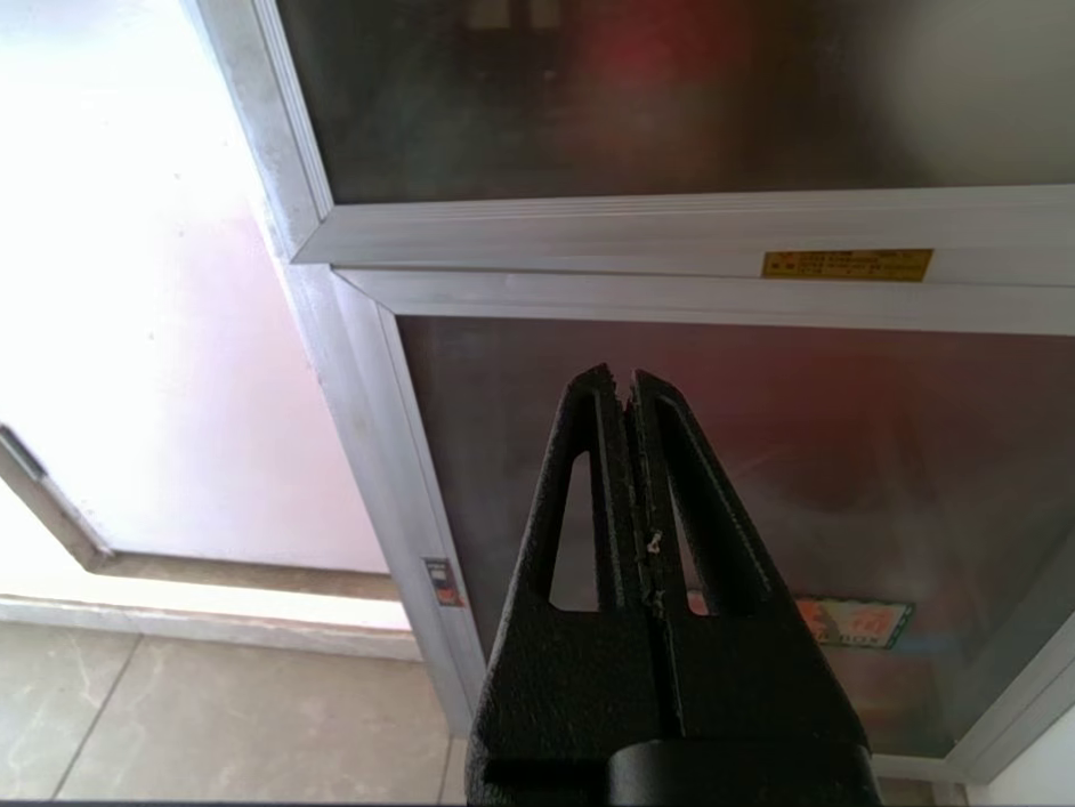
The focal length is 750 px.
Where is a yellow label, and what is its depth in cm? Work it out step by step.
Position in the image: (846, 265)
Edge pixels: (762, 265), (928, 265)
Apparent span = 928 − 762 = 166 px
Actual span ≈ 8.7 cm
Depth = focal length × actual span / apparent span = 750 × 8.7 / 166 = 39.3 cm
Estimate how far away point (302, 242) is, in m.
0.46
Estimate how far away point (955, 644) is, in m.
0.69
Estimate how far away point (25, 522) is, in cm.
111.9
